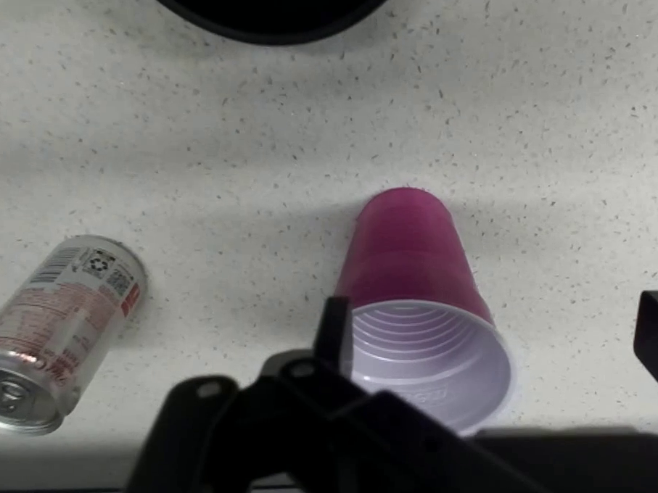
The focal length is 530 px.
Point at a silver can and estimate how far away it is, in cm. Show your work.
Pixel: (45, 333)
Opposite edges: (9, 300), (93, 375)
Size in the image = sqrt((93 - 9)^2 + (375 - 300)^2) = 113 px
Actual size ≈ 5.6 cm
Distance = focal length * actual size / size in the image = 530 * 5.6 / 113 = 26.3 cm
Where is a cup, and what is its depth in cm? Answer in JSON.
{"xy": [409, 251], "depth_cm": 23.7}
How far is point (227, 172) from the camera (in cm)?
29.8
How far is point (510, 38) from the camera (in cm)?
25.5
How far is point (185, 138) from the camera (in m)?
0.286
